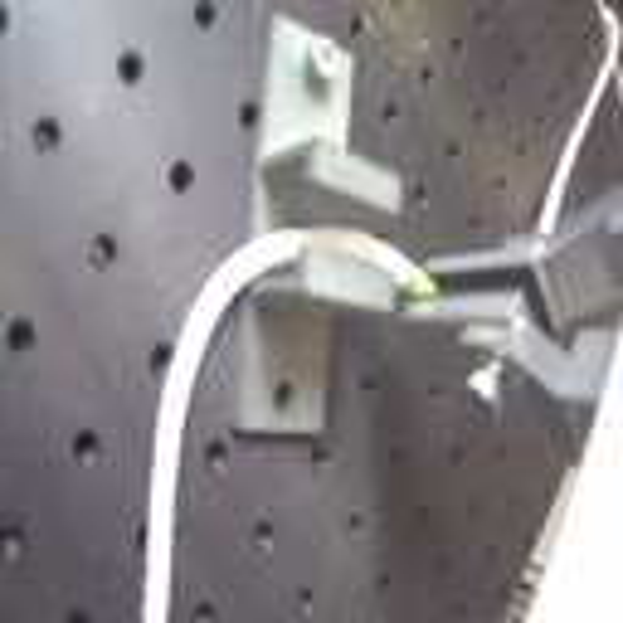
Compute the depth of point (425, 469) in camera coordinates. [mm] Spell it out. one hundred eighty-four millimetres
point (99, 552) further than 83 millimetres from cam yes
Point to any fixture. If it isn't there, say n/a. (304, 206)
